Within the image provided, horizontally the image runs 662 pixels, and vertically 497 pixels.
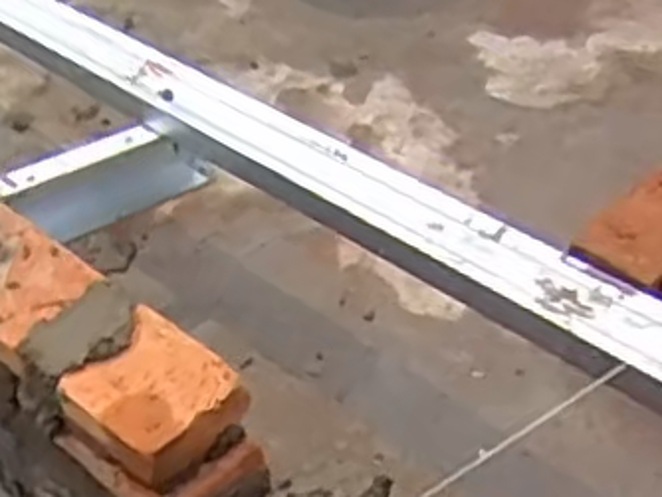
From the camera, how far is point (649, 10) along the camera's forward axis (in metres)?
1.495

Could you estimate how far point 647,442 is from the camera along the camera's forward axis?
99.2 cm

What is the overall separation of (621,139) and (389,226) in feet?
1.739

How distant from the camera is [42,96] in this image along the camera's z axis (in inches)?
59.88

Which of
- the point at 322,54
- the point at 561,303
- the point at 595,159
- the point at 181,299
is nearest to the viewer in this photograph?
the point at 561,303

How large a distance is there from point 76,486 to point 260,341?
0.928 feet

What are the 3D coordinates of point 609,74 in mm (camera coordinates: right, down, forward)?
(336, -212, 1406)

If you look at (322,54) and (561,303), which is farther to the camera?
(322,54)

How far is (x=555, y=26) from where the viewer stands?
154.8 cm

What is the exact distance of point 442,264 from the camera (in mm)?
889

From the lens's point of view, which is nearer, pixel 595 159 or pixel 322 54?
pixel 595 159

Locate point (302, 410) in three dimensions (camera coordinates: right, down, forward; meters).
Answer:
(-0.027, 0.147, 1.051)

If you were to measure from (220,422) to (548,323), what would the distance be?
0.250m

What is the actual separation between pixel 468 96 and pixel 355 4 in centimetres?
25.2

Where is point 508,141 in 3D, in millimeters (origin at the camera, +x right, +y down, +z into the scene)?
(204, -125, 1340)

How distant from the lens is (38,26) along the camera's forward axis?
119.2 cm

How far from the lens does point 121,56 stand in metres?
1.141

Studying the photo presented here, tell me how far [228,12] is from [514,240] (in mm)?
801

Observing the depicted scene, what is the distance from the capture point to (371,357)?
1112 millimetres

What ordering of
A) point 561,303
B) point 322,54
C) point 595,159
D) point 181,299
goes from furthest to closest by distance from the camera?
point 322,54
point 595,159
point 181,299
point 561,303

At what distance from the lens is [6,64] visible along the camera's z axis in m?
1.549

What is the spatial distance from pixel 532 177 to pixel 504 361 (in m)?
0.329
